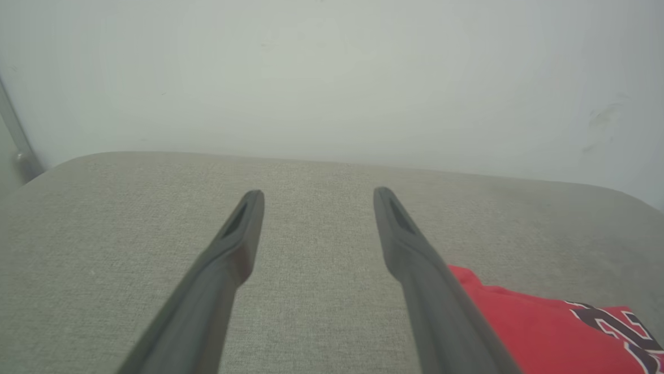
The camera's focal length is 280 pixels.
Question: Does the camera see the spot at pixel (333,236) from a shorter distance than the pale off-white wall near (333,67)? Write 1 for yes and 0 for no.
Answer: 1

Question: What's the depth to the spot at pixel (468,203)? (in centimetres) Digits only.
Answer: 41.6

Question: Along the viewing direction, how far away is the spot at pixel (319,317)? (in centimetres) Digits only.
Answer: 24.2

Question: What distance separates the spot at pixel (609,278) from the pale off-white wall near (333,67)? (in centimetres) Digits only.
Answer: 55.7

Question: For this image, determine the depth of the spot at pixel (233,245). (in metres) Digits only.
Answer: 0.078

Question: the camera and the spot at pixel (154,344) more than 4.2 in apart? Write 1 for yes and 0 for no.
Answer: 0

